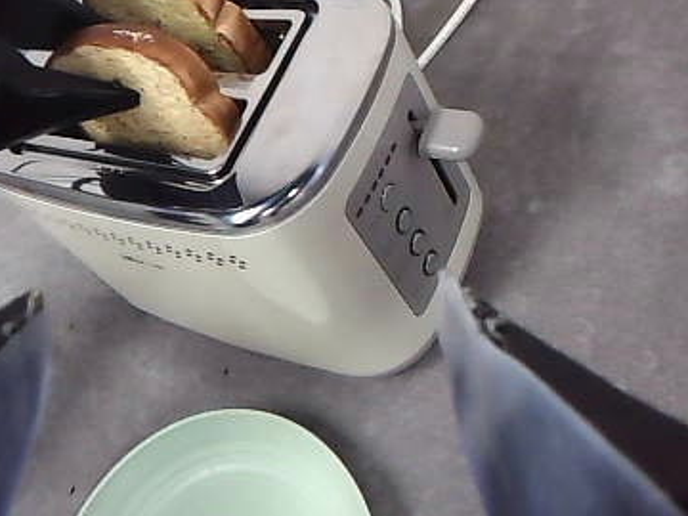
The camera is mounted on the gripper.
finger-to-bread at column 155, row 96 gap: 29.7 cm
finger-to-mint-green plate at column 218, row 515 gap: 40.3 cm
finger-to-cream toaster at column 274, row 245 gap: 25.1 cm
